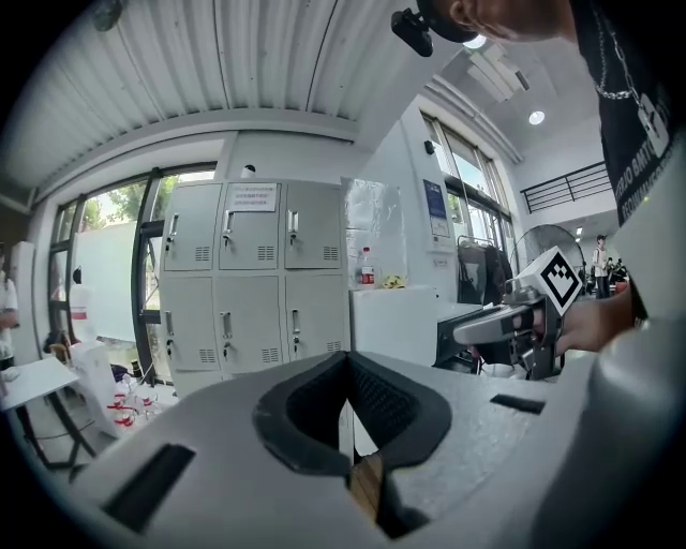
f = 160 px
<question>What's the camera depth reading for pixel x=265, y=146 in centimeters? No need to be exact. Don't use digits.</question>
<answer>One hundred twelve centimetres.</answer>
<question>Camera-to-pixel x=283, y=324 range in centimeters? No need to be exact. Don't use digits.</question>
<answer>Sixty-seven centimetres.</answer>
<question>Of the two, pixel x=411, y=174 and pixel x=213, y=147, which is closest to the camera?</question>
<answer>Pixel x=213, y=147.</answer>
